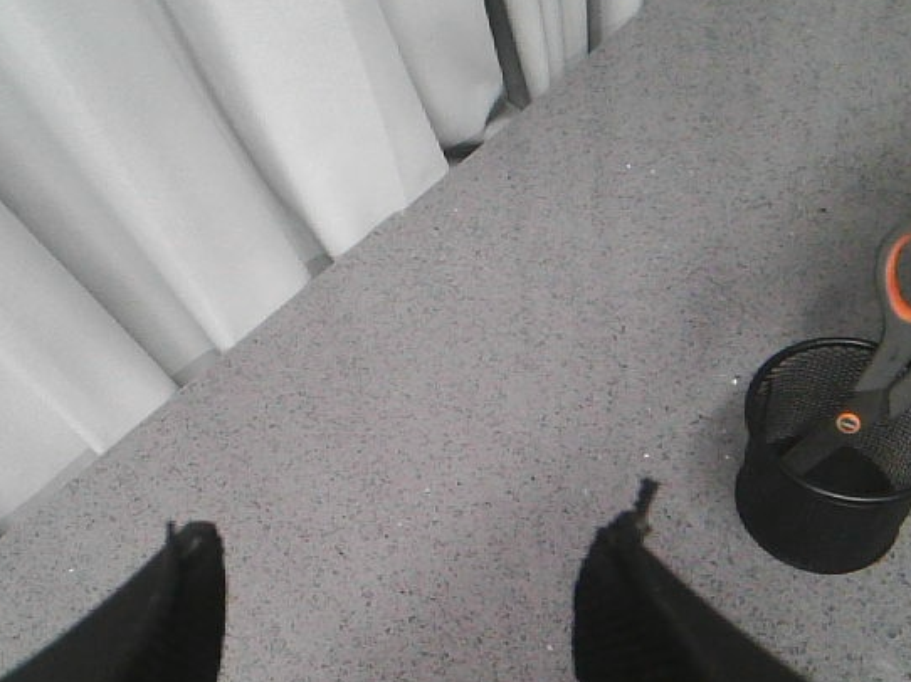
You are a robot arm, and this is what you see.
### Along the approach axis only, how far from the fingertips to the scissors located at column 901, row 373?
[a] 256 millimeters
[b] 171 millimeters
[a]

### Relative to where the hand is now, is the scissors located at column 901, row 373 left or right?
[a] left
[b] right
[b]

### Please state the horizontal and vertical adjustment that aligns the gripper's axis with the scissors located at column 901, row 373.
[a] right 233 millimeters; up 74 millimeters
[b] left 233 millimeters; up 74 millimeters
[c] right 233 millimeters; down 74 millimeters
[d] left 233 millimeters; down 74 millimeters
[c]

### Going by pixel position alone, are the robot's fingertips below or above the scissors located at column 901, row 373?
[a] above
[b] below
[b]

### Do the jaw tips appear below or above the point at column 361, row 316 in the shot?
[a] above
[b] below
[b]

